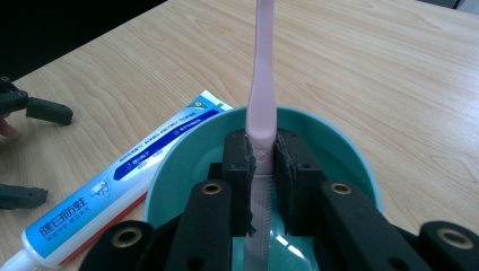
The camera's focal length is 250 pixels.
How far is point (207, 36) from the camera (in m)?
0.34
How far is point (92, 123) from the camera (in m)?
0.28
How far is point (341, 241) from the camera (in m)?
0.06
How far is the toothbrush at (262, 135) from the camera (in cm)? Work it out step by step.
Real size ≈ 1.1 cm
Endpoints: (246, 135), (275, 135)
Apparent size = 275 - 246 = 29 px
Distance = focal length · real size / apparent size = 250 · 1.1 / 29 = 9.5 cm
